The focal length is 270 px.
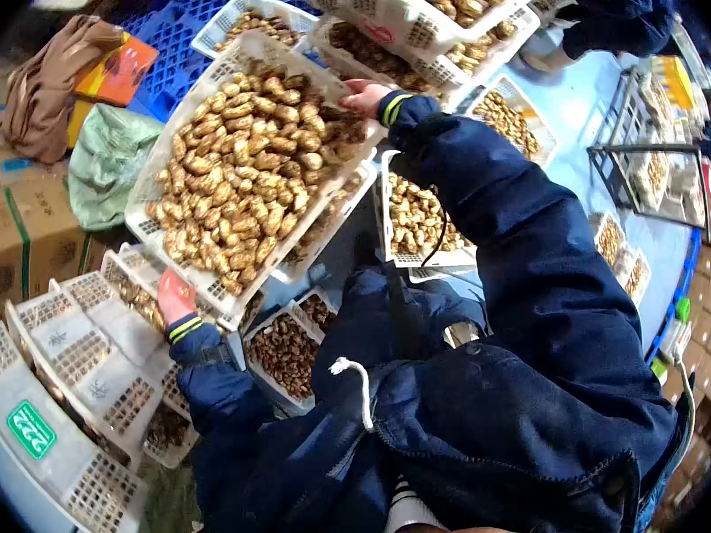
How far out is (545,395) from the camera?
0.13 meters

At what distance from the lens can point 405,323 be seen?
478mm

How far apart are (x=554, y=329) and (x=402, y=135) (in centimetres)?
29.2

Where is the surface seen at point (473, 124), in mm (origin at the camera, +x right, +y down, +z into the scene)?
(136, -163, 262)

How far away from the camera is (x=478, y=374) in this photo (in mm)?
190

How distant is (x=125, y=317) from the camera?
1.451 feet

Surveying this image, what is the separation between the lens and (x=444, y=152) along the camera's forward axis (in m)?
0.29

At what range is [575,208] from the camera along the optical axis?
0.21m

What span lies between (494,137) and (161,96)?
5.007 ft

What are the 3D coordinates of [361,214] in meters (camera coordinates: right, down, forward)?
(0.028, -0.243, 1.260)

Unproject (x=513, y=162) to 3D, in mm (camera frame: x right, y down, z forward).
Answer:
(168, -109, 239)

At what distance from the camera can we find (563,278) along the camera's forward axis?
0.630 feet

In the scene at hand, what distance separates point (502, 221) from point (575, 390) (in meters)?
0.18

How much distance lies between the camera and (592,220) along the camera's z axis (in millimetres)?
1219

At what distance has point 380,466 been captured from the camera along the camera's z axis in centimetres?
15.5

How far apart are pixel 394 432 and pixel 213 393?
0.966 feet
